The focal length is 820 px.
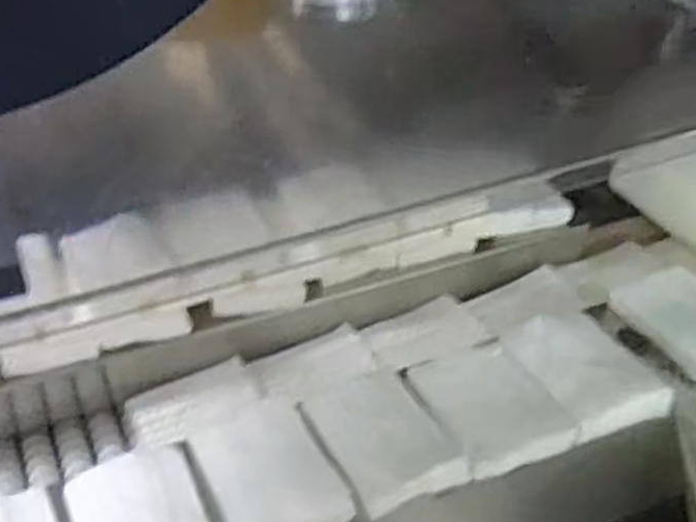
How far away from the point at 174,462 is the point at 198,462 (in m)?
0.022

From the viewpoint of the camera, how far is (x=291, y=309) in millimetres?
680

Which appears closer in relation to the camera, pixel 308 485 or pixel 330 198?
pixel 308 485

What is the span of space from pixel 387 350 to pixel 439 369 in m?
0.095

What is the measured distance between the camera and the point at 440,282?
740 mm

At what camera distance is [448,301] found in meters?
0.746

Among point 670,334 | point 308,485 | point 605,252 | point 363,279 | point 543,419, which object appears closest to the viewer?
point 308,485

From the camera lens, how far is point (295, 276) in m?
0.674

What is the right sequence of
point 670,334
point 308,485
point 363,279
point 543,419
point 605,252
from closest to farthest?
point 308,485, point 543,419, point 670,334, point 363,279, point 605,252

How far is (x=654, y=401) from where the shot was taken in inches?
22.85

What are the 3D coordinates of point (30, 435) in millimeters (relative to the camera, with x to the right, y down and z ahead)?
(-260, 143, 646)

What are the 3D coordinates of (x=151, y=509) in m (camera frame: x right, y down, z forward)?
(-0.119, 0.150, 0.482)

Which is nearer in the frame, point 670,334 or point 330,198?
point 670,334

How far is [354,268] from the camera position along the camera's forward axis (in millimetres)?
704

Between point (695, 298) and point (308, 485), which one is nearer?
point (308, 485)

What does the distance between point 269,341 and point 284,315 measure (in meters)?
0.025

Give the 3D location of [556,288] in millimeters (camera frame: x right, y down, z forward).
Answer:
(185, 25, 752)

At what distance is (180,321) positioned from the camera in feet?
2.127

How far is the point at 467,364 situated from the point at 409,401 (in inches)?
2.36

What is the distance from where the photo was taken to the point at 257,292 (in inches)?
26.20

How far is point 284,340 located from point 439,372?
5.97 inches

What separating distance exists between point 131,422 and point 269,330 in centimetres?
13.5

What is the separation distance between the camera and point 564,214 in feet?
2.499
